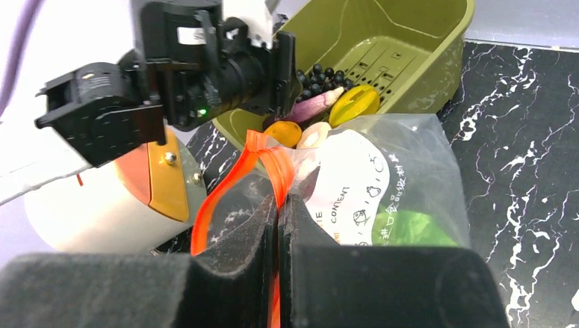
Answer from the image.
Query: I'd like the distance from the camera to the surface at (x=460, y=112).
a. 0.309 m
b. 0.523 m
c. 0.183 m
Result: b.
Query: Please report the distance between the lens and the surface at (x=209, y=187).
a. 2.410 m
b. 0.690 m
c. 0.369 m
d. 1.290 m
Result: b.
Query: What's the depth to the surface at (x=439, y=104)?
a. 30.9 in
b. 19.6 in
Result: b.
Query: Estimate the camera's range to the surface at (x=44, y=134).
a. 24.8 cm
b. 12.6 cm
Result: a.
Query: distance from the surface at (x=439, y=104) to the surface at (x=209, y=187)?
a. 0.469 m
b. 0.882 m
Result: a.
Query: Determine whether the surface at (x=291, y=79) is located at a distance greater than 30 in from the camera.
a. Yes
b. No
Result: b.
